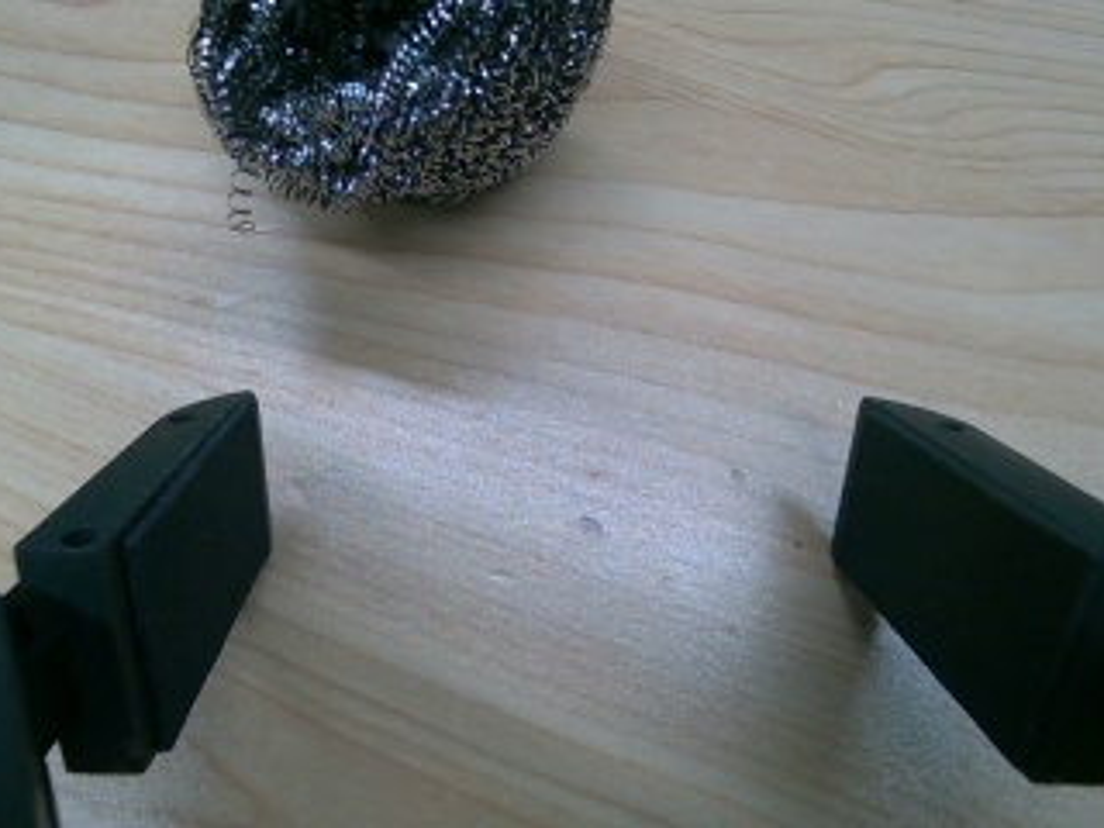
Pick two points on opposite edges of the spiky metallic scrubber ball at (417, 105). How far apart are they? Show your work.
Physical span ≈ 4.8 cm
Opposite edges: (205, 105), (570, 105)
Span in the image = 570 - 205 = 365 px
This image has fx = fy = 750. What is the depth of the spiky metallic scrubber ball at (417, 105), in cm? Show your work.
Distance from the camera = focal length · physical span / span in the image = 750 · 4.8 / 365 = 9.9 cm
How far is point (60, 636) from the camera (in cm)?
6.1
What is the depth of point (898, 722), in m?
0.094
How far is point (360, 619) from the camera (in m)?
0.100
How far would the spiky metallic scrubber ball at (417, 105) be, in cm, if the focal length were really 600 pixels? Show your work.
Distance from the camera = focal length · physical span / span in the image = 600 · 4.8 / 365 = 7.9 cm
